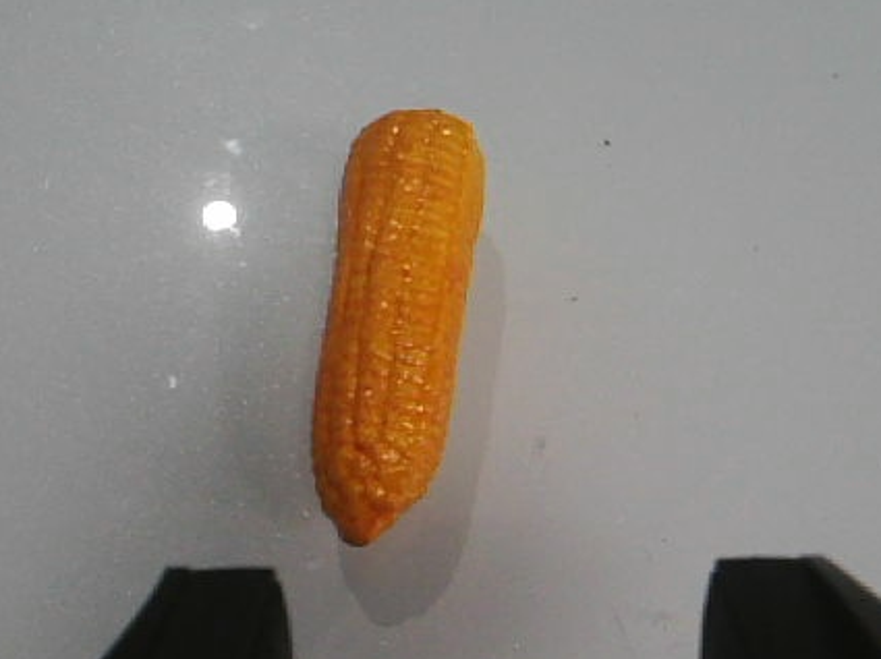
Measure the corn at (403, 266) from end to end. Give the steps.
True span ≈ 13.2 cm
Opposite edges: (368, 545), (424, 109)
Span in pixels = √((424 - 368)² + (545 - 109)²) = 440 px
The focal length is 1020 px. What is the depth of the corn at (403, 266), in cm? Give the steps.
Distance from the camera = focal length · true span / span in pixels = 1020 · 13.2 / 440 = 30.6 cm
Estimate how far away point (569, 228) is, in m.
0.349
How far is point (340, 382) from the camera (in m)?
0.282
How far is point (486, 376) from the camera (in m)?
0.325
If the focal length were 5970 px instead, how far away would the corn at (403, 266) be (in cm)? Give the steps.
Distance from the camera = focal length · true span / span in pixels = 5970 · 13.2 / 440 = 179.1 cm
